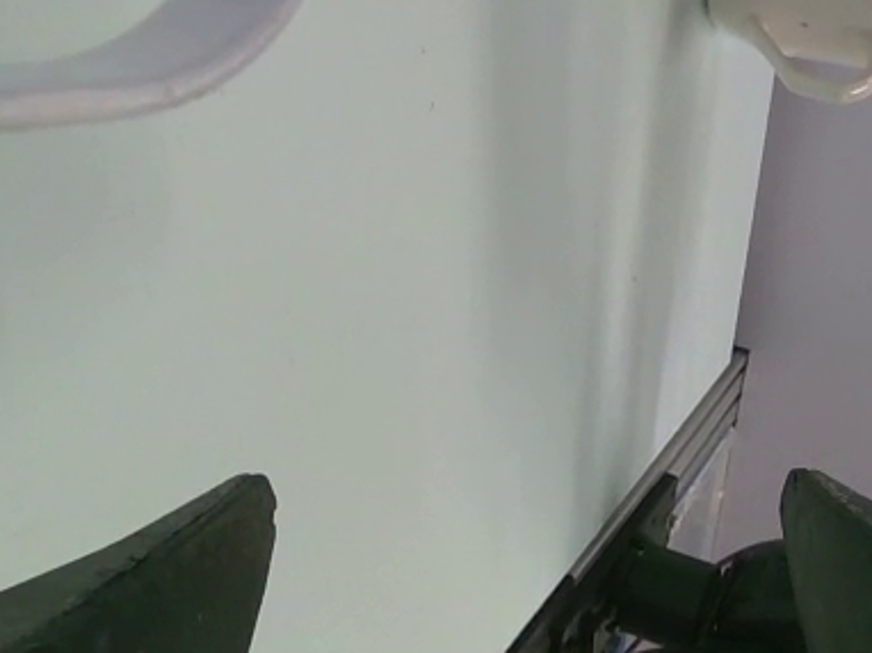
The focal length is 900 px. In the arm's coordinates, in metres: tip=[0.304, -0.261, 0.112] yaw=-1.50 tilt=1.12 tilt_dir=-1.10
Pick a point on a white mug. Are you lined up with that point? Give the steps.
White mug: pixel (825, 1)
Where the gripper would land, going straight down: (107, 362)
Error right in the picture ≈ 0.397 m
Error up in the picture ≈ 0.033 m
Picture right, in the arm's axes = (cos(yaw), sin(yaw)) = (cos(-1.50), sin(-1.50)) = (0.071, -0.997)
Picture up, in the arm's axes = (-sin(yaw), cos(yaw)) = (0.997, 0.071)
Move = error right × picture right + error up × picture up = 0.397 × (0.071, -0.997) + 0.033 × (0.997, 0.071) = (0.061, -0.393) m
New position = tip + move = (0.304, -0.261) + (0.061, -0.393) = (0.365, -0.654) m
Distance to move = √(0.061² + (-0.393)²) = 0.398 m
Lined up (within 0.02 m)? 0.398 ≥ 0.02, so no
